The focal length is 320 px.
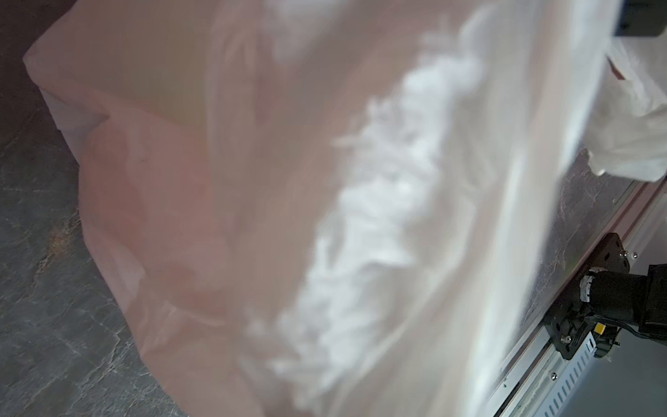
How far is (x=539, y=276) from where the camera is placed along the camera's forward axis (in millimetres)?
424

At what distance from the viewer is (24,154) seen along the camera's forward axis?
22.6 cm

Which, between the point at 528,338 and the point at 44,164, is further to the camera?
the point at 528,338

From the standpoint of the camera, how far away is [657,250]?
1.771ft

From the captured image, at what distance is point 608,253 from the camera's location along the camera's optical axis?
1.542 ft

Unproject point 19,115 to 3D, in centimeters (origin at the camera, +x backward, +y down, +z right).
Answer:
(-22.6, -6.0, -21.5)

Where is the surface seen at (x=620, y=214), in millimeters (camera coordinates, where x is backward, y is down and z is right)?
(-501, 9, 467)

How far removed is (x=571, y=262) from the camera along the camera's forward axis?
1.478 ft

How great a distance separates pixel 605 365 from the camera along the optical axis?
0.47 metres

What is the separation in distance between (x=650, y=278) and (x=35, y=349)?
59.6 centimetres

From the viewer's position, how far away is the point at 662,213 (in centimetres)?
55.2

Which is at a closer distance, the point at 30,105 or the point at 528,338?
the point at 30,105

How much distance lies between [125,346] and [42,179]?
4.95 inches

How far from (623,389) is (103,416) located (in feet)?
2.26

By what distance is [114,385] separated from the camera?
240mm

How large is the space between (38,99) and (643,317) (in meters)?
0.61

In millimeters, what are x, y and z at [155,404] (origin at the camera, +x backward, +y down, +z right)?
(-249, 141, -137)

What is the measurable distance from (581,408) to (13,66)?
714 millimetres

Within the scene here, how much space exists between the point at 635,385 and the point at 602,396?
0.09 meters

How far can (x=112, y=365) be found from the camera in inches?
9.44
